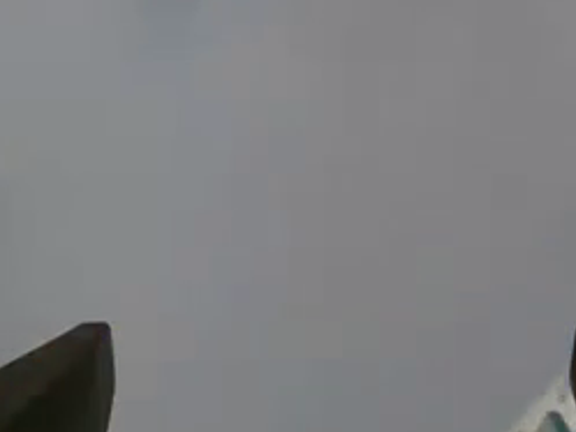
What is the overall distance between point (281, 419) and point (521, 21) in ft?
1.11

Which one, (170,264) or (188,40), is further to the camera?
(188,40)

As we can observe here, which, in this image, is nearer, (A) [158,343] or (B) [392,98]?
(A) [158,343]

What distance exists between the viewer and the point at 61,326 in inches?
14.53

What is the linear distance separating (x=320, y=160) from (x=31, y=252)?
0.564ft

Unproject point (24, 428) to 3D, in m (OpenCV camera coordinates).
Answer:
(-0.027, 0.022, 0.076)

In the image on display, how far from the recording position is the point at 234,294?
38.8 centimetres

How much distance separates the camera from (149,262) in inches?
15.57

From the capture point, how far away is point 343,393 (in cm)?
36.0

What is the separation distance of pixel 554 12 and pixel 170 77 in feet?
0.92

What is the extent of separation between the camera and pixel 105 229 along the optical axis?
15.96 inches

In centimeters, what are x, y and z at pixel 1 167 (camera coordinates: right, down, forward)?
(-16.4, -2.8, 42.5)

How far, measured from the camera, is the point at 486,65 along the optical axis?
502 millimetres

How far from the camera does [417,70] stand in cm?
49.5

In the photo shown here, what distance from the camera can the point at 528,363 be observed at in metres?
0.38

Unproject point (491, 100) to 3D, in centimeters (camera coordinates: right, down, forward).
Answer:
(13.0, -7.4, 48.4)

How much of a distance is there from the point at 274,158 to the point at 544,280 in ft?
0.55

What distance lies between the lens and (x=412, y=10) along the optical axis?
52.9cm

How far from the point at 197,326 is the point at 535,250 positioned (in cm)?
19.2

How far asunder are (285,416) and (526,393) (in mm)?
119
